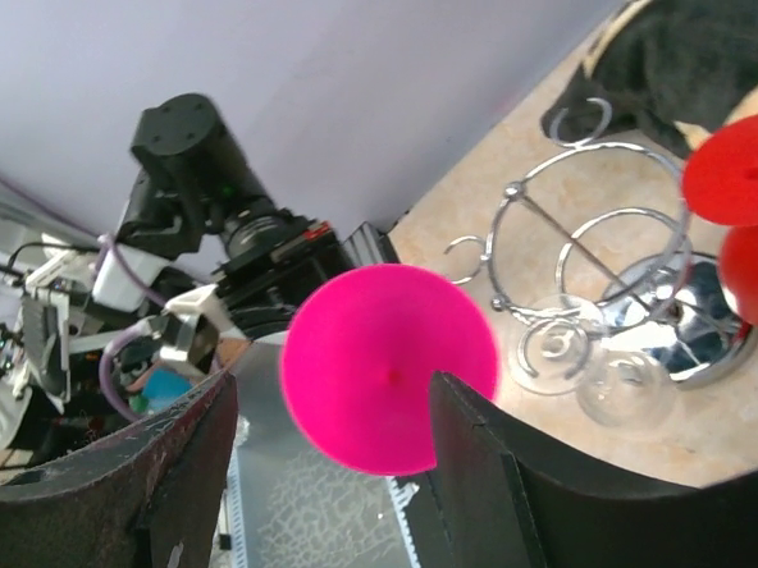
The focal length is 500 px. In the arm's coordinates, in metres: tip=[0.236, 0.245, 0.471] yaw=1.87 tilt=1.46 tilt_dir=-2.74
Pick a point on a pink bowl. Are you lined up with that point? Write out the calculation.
Pink bowl: at (369, 338)
Spot straight below the gripper: (702, 530)
Gap right in the image ≈ -0.018 m
Gap up in the image ≈ 0.035 m
Image right, in the arm's axes = (cos(yaw), sin(yaw)) = (cos(1.87), sin(1.87)) = (-0.295, 0.956)
Image up, in the arm's axes = (-sin(yaw), cos(yaw)) = (-0.956, -0.295)
Move = gap right * image right + gap up * image up = -0.018 * (-0.295, 0.956) + 0.035 * (-0.956, -0.295) = (-0.028, -0.028) m
Target = tip + move = (0.236, 0.245) + (-0.028, -0.028) = (0.208, 0.217) m
Length of the move = sqrt((-0.028)^2 + (-0.028)^2) = 0.040 m
Lined up (within 0.02 m)? 0.040 >= 0.02, so no
